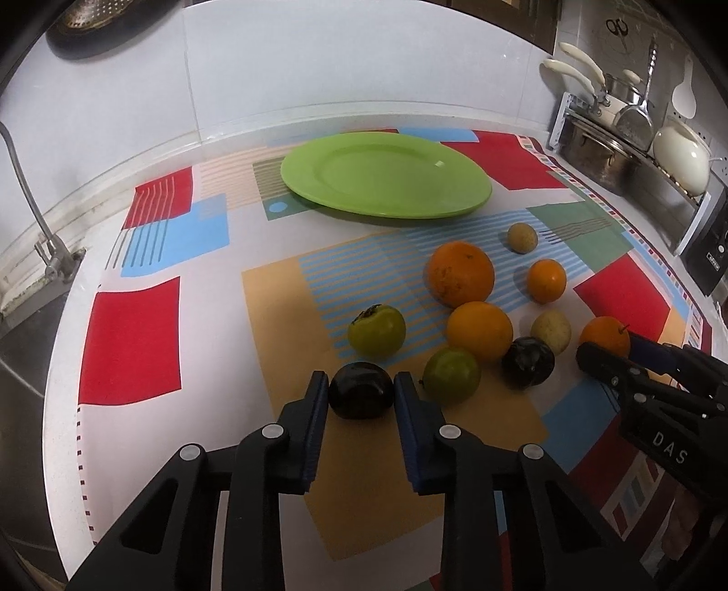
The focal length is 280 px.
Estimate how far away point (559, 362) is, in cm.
14.5
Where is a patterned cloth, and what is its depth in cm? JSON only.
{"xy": [132, 336], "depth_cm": 14.2}
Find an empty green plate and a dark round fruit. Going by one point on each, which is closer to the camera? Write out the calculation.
Empty green plate: at (386, 175), depth ≈ 27.3 cm
Dark round fruit: at (361, 395), depth ≈ 11.3 cm
Depths: 11.3 < 27.3
Closer to the camera: dark round fruit
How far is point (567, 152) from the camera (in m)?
0.440
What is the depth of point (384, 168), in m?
0.282
